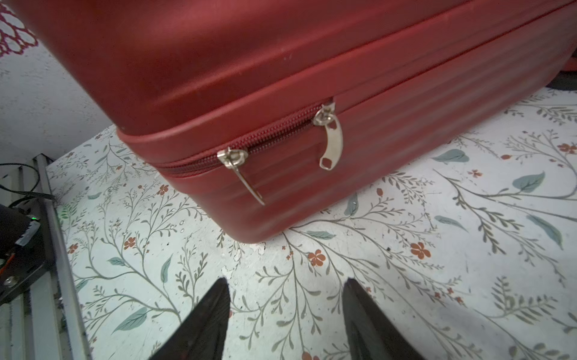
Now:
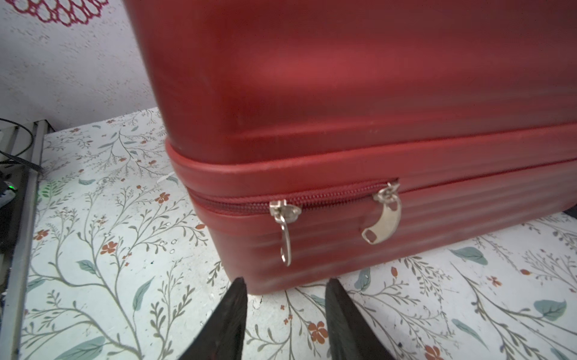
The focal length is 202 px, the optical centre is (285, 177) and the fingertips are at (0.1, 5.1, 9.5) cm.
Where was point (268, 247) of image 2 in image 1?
[244, 195]
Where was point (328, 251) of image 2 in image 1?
[307, 185]
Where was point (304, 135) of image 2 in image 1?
[222, 81]
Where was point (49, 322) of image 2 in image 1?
[101, 308]
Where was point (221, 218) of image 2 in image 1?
[187, 181]
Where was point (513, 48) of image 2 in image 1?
out of view
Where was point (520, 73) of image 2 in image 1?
out of view
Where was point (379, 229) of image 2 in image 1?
[330, 153]
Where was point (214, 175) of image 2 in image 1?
[159, 143]
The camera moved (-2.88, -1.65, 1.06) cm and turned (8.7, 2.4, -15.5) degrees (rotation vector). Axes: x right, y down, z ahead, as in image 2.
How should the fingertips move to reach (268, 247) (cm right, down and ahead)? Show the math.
Match in image 1: (244, 195)
Lens distortion: small
With the camera's turn undone = (244, 195) rotated by (-8.7, -2.4, 15.5) degrees = (227, 213)
Shift in x = 227 - 268 = -41 px
Pixels from centre = 227 - 285 = -58 px
Depth = (focal length · move right - pixels from centre · move ahead) / shift = (202 · (-2.88) - (-58) · 1.06) / (-41) = (-581.76 - (-61.48)) / (-41) = -520.28 / (-41) = 12.7 cm
Right of the camera ≈ -1.1 cm
Down from the camera ≈ 4.1 cm
Offset = (right, down, depth) - fingertips = (-1.1, 4.1, 12.7) - (0.1, 5.1, 9.5) = (-1.2, -1.0, 3.2) cm
Between the fingers? no
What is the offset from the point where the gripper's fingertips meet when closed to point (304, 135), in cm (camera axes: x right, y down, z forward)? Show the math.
Match in image 1: (222, 81)
Lens distortion: small
With the camera's turn undone = (222, 81) rotated by (-8.7, -2.4, 15.5) degrees = (240, 102)
Shift in x = 240 - 304 = -64 px
Pixels from centre = 240 - 285 = -45 px
Depth = (focal length · move right - pixels from centre · move ahead) / shift = (202 · (-2.88) - (-45) · 1.06) / (-64) = (-581.76 - (-47.7)) / (-64) = -534.06 / (-64) = 8.3 cm
Right of the camera = (x - centre x) · depth / focal length = (304 - 285) · 8.3 / 202 = 0.8 cm
Down from the camera = (y - centre y) · depth / focal length = (135 - 177) · 8.3 / 202 = -1.7 cm
Offset = (right, down, depth) - fingertips = (0.8, -1.7, 8.3) - (0.1, 5.1, 9.5) = (0.7, -6.8, -1.2) cm
Between the fingers? no
